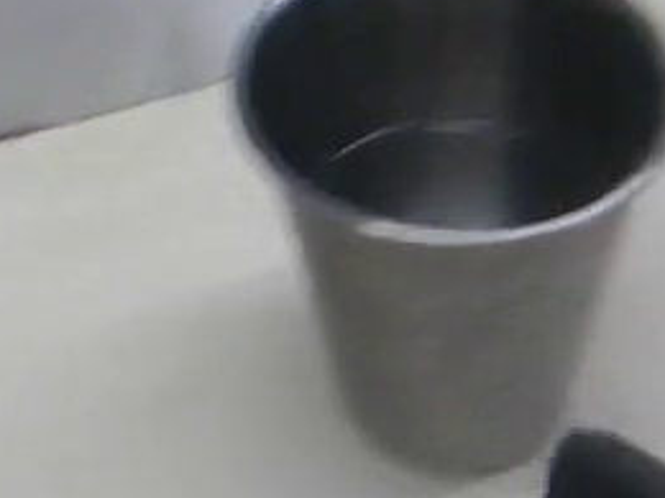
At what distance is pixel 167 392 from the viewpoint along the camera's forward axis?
0.373 m

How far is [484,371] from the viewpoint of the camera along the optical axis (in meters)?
0.303

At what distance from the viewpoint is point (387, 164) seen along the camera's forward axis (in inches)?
13.06

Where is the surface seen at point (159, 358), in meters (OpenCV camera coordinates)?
(-0.052, 0.034, 0.381)

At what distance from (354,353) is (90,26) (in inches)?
6.43

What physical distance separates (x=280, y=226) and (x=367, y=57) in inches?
3.96

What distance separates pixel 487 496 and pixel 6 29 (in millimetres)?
211

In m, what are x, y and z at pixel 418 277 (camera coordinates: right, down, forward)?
(0.018, 0.006, 0.271)

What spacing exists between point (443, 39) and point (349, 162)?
1.52 inches

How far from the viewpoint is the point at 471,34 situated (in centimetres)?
31.9

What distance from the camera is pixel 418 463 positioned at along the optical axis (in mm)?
352

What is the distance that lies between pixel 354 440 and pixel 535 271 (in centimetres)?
10.7

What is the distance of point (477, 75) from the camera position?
32.5 centimetres

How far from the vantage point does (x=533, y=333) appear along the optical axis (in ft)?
0.964

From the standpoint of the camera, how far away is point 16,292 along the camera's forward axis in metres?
0.401

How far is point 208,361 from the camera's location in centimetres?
37.9

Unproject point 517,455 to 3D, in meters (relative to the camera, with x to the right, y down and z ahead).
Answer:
(0.048, 0.055, 0.346)

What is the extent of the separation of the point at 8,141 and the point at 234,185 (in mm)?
88
